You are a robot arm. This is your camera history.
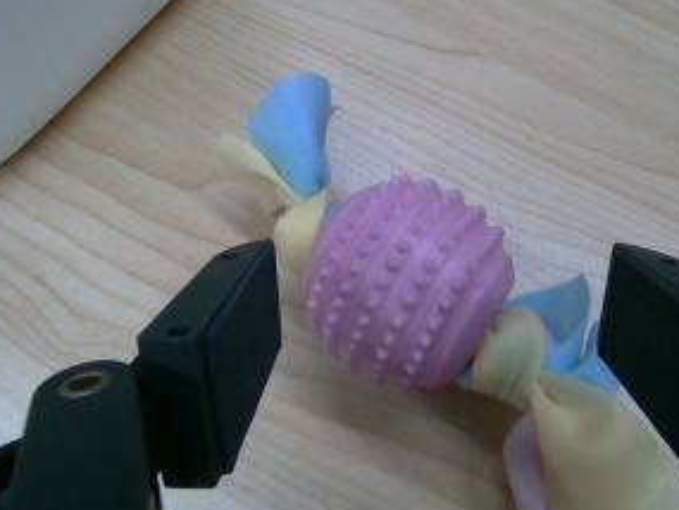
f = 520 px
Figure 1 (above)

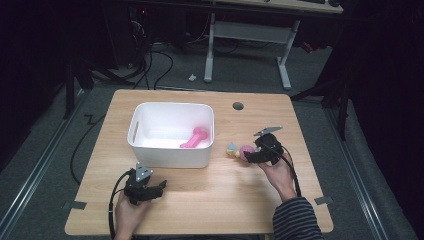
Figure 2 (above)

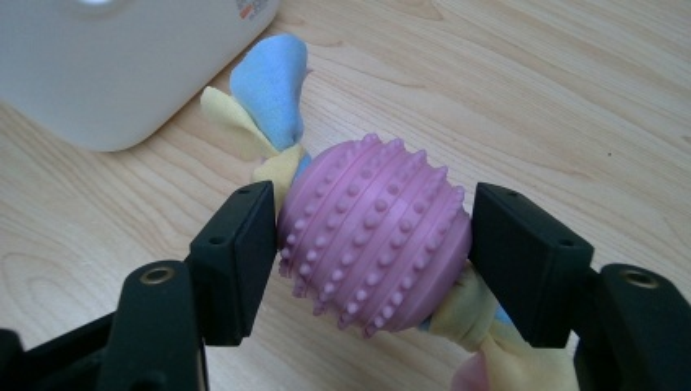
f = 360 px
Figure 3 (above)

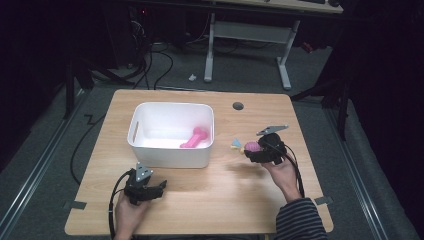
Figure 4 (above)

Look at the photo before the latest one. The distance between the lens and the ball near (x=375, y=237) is 9 centimetres.
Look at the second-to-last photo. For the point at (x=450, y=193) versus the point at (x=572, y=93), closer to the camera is the point at (x=450, y=193).
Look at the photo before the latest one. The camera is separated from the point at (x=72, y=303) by 18 centimetres.
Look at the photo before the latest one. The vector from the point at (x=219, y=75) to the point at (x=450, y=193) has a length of 19 centimetres.
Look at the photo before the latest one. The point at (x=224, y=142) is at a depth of 21 centimetres.
